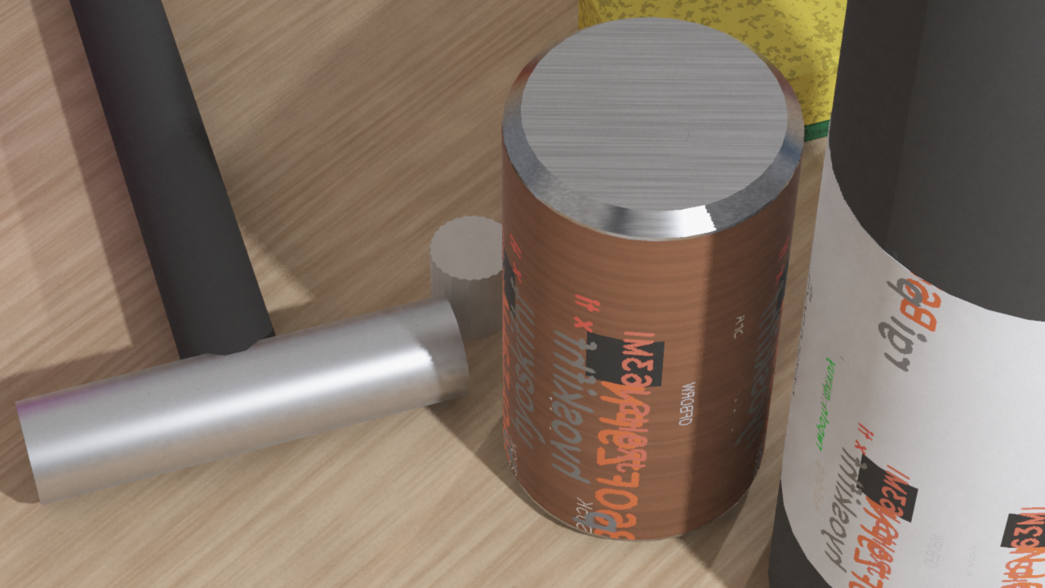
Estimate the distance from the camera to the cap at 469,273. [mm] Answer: 656 mm.
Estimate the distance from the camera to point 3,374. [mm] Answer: 665 mm.
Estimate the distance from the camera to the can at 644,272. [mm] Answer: 549 mm.
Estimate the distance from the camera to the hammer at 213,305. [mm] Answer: 647 mm.
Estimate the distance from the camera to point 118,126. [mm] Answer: 694 mm.
